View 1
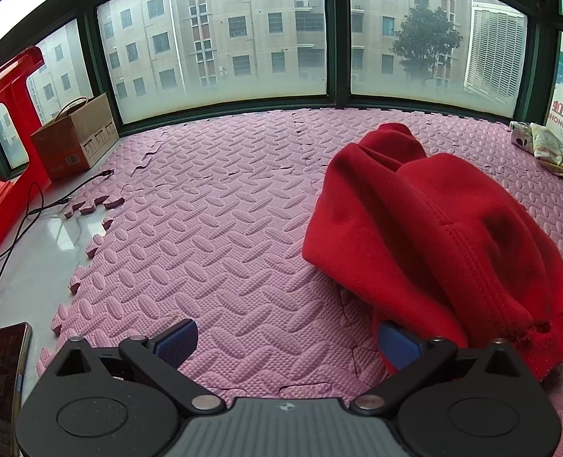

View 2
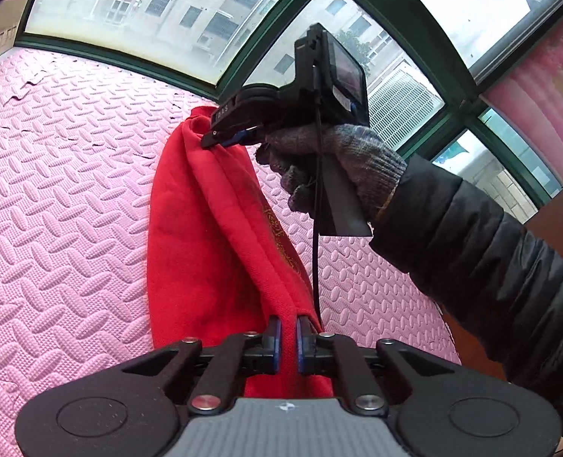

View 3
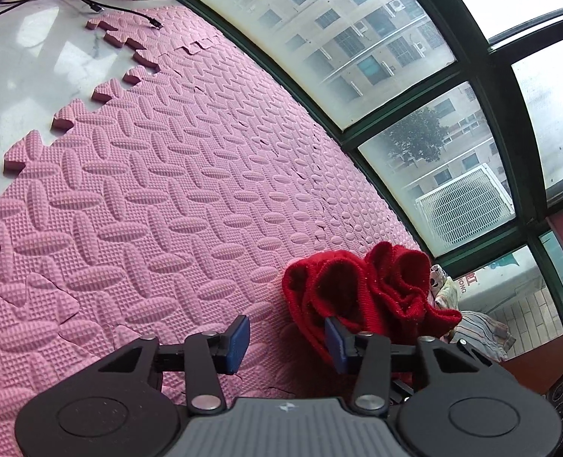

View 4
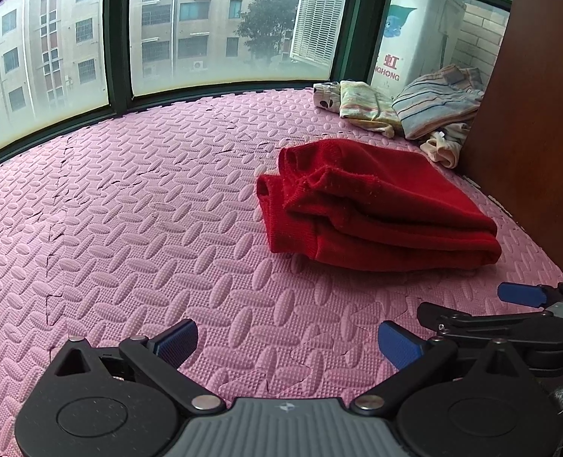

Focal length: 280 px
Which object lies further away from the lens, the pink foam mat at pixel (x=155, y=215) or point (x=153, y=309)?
The pink foam mat at pixel (x=155, y=215)
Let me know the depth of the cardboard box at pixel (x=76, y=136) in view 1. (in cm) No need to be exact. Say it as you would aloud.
Forty-six centimetres
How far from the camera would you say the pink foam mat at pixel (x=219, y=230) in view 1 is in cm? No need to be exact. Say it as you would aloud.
Twenty-nine centimetres
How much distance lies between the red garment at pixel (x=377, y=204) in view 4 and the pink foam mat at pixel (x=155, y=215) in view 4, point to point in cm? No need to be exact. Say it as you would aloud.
Twenty-two centimetres
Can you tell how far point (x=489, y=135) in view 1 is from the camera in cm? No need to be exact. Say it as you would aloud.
Fifty centimetres
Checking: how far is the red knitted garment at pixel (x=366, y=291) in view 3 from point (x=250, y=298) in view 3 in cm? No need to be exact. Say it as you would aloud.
Nine centimetres
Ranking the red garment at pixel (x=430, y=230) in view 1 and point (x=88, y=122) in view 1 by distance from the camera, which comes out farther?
Point (x=88, y=122) in view 1
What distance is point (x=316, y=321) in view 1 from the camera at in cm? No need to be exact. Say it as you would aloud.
Twenty centimetres
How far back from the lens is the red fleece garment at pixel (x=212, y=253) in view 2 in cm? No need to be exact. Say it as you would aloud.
Twenty-seven centimetres
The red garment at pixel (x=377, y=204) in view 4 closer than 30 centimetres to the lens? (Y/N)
Y
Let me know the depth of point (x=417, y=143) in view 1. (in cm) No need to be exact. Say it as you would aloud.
Thirty-six centimetres
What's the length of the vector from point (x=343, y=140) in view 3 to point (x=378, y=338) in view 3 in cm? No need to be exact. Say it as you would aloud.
Sixty-six centimetres
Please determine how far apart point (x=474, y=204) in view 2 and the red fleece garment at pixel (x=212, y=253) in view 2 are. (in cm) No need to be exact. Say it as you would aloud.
Twenty-four centimetres
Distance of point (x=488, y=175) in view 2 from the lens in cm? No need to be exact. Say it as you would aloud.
One hundred one centimetres
